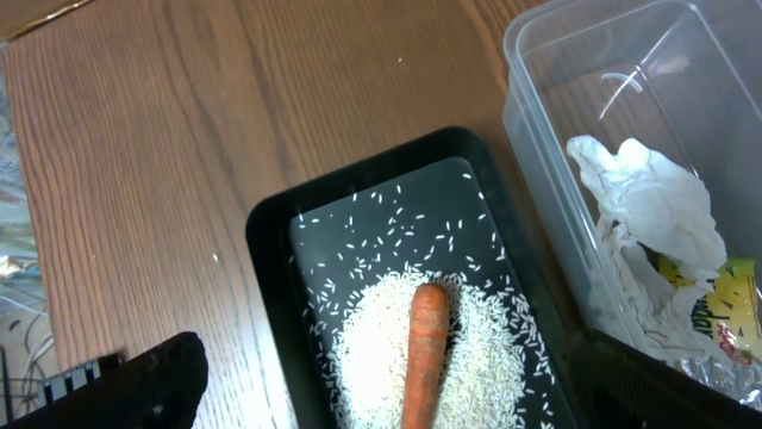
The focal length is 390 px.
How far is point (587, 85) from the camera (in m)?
0.301
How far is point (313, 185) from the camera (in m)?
0.295
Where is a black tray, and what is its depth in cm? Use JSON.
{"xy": [441, 168], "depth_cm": 30.8}
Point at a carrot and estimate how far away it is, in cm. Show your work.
Position in the image: (430, 310)
Edges: (408, 355), (443, 358)
Size in the image = sqrt((443 - 408)^2 + (358 - 355)^2) = 35 px
Real size ≈ 2.4 cm
Depth = focal length * real size / size in the image = 390 * 2.4 / 35 = 26.7 cm
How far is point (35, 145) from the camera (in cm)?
38.1
